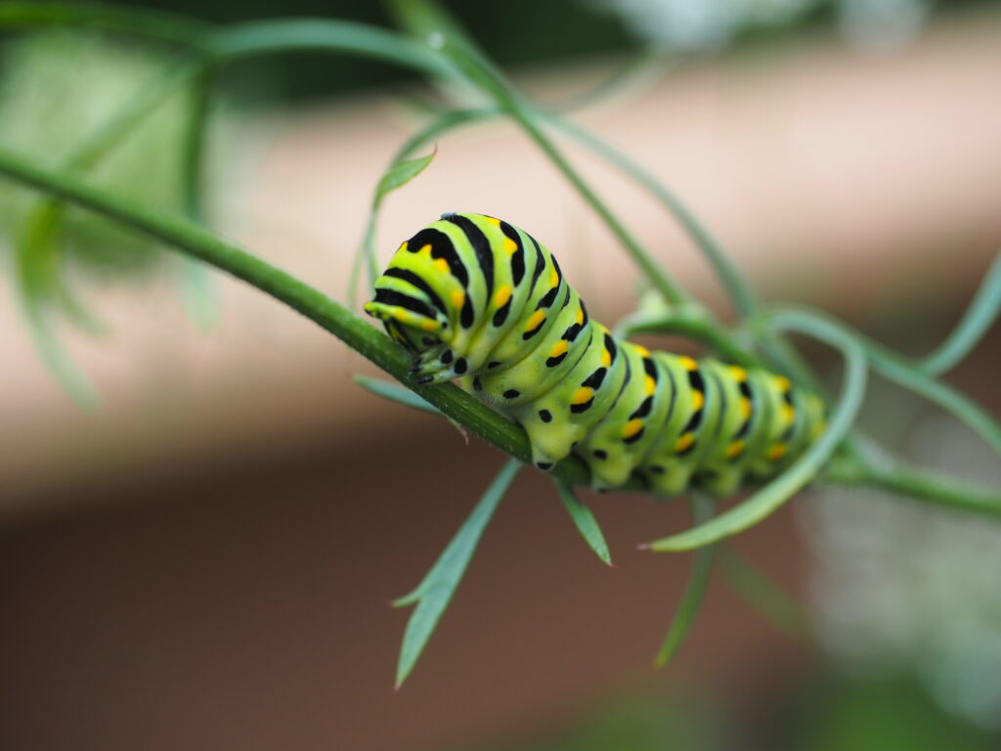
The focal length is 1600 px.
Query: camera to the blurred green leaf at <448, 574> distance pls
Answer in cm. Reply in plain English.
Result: Around 10.9 cm.
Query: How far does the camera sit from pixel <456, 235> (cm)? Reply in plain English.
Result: The depth is 10.8 cm.
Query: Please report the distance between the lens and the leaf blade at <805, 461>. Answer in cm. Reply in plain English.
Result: Roughly 11.9 cm from the viewpoint.
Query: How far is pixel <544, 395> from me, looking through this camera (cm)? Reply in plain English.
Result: Maybe 11.6 cm.
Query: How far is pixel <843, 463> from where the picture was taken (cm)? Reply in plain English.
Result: Roughly 13.2 cm.
